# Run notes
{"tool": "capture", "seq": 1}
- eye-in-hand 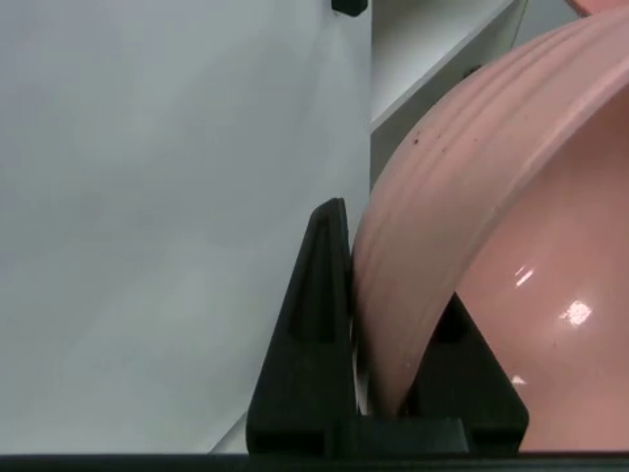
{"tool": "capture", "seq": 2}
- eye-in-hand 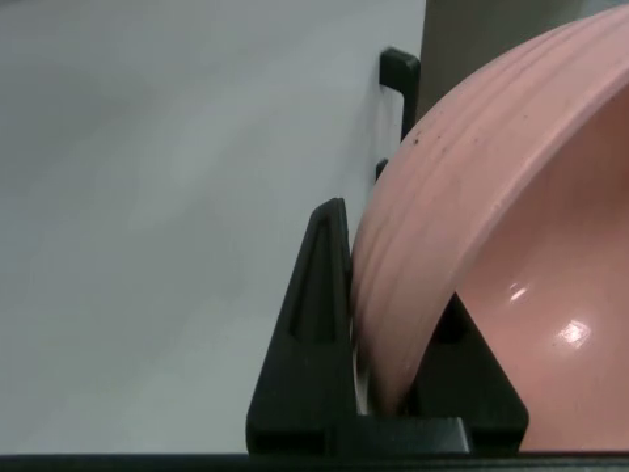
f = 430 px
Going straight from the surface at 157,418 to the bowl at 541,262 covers 207 millimeters.
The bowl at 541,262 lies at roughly 146 millimeters from the camera.
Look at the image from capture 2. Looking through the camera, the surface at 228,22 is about 153 millimeters away.
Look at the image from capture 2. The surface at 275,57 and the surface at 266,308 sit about 146 millimeters from each other.
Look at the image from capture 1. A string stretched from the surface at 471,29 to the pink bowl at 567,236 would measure 459 millimeters.
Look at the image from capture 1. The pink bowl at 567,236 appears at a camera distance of 143 millimeters.
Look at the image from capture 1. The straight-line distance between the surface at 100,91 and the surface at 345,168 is 228 millimeters.
